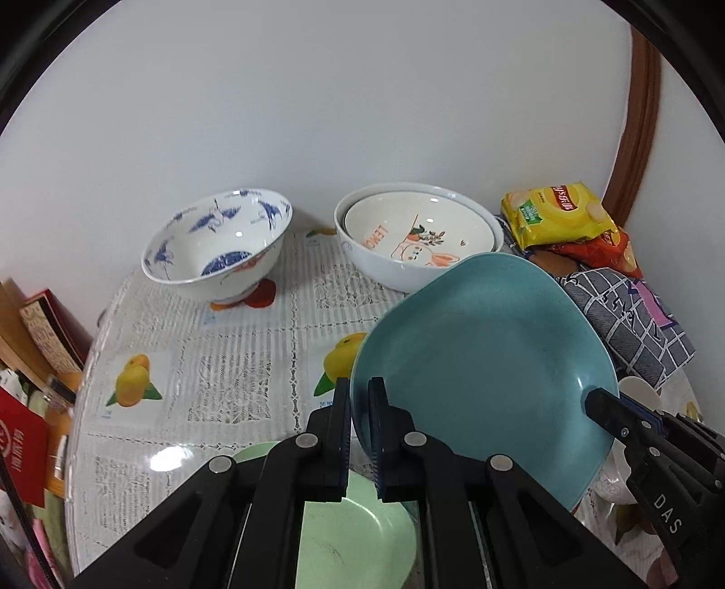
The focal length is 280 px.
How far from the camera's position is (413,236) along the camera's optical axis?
1.170ft

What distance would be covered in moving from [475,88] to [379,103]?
0.14 m

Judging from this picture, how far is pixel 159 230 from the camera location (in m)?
0.26

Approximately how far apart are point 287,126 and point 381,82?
0.13 m

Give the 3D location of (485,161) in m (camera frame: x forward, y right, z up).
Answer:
(0.350, 0.197, 0.237)

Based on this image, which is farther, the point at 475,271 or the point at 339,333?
the point at 339,333

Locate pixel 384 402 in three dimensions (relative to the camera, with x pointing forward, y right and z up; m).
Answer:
(0.099, 0.009, -0.032)

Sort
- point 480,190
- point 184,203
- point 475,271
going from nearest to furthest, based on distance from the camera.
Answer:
point 475,271, point 184,203, point 480,190

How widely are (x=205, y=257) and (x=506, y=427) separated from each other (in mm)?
367

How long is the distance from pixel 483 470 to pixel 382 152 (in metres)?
0.37

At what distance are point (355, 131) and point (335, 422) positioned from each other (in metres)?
0.34

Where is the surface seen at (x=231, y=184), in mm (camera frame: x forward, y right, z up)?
(317, -169, 176)

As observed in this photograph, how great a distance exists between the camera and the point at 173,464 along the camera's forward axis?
6.85 inches

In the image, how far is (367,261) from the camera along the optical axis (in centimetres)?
25.8

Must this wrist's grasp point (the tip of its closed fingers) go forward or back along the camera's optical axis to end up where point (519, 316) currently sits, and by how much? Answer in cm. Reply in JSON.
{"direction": "forward", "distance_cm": 1.9}

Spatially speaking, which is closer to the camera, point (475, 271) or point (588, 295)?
point (475, 271)

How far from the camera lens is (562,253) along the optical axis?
34.9 cm

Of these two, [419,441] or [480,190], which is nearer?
[419,441]

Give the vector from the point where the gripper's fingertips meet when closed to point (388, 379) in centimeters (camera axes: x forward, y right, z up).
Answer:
(0.1, 1.5, 0.4)

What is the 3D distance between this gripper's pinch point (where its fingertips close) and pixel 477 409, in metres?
0.06

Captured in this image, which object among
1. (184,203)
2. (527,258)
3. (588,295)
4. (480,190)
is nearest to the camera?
(588,295)

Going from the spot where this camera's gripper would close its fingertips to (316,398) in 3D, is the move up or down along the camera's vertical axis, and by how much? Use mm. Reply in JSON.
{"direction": "down", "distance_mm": 34}

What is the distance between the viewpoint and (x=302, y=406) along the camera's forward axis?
0.715 ft

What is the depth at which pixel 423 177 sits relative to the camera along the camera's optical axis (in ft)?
1.19

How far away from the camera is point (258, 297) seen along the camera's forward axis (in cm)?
30.3

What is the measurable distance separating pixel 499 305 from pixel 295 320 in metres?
0.20

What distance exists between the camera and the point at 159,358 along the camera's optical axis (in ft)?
0.79
